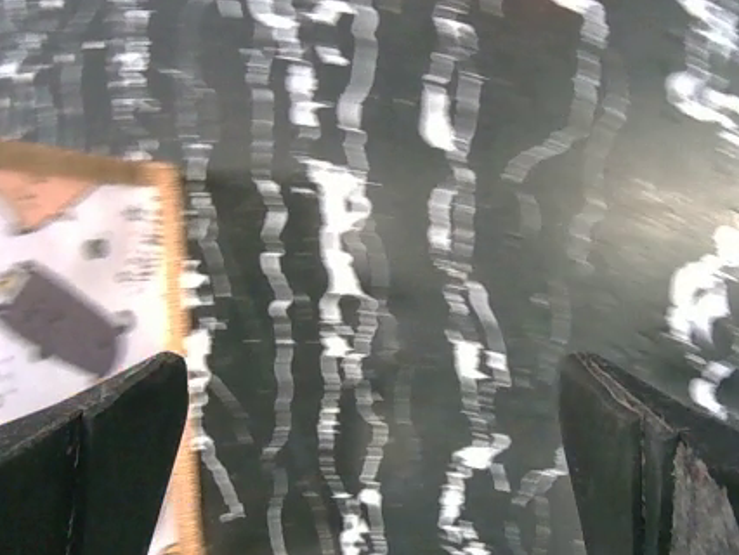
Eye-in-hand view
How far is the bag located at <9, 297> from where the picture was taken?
~0.287 m
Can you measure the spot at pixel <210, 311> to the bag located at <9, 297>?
~0.094 m
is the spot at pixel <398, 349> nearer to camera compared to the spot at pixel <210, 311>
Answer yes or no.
yes
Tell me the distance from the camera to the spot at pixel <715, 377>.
~0.230 m
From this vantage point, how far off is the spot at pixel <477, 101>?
~0.277 m
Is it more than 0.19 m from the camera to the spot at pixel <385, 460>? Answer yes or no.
yes
